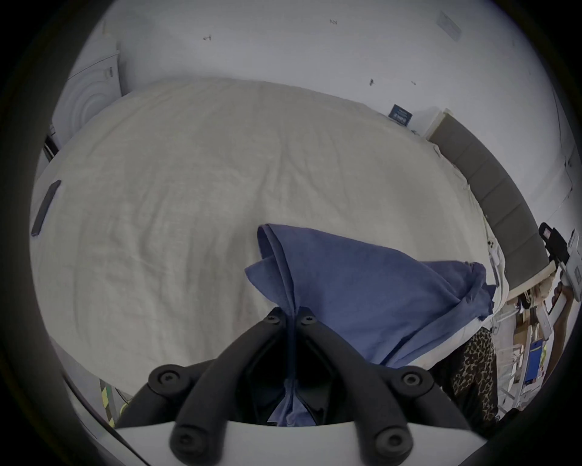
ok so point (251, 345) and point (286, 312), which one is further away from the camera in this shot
point (286, 312)
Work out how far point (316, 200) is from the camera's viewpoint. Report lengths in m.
0.267 m
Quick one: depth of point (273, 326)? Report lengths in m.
0.083 m
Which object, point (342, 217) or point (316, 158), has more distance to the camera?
point (316, 158)
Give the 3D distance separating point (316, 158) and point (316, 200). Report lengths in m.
0.116 m
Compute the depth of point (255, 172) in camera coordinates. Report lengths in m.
0.264 m
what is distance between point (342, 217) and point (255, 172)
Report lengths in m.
0.158 m
